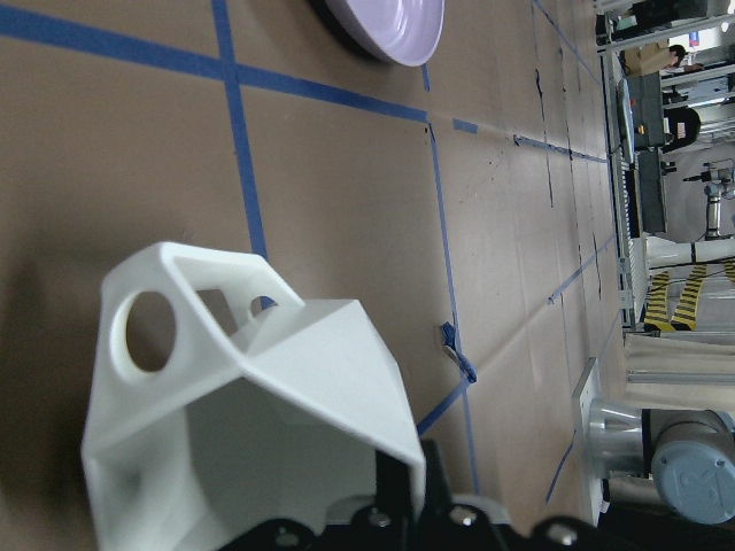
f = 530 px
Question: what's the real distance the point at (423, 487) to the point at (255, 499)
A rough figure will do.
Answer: 8 cm

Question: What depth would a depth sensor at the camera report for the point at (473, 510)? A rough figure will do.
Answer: 12 cm

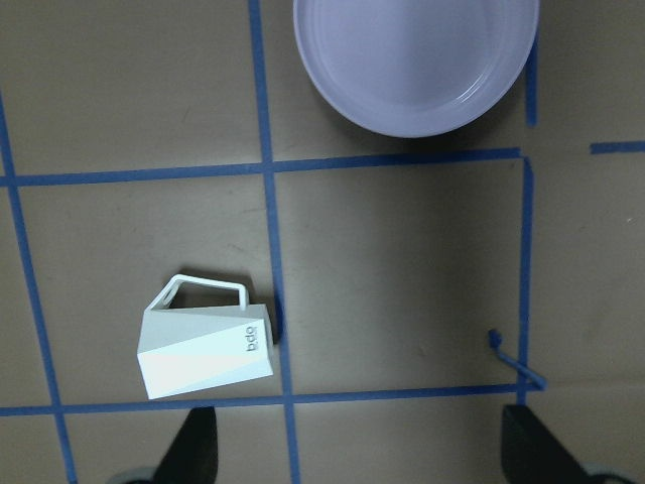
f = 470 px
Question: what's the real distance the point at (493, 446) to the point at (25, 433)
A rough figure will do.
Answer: 49 cm

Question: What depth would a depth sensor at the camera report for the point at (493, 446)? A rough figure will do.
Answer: 50 cm

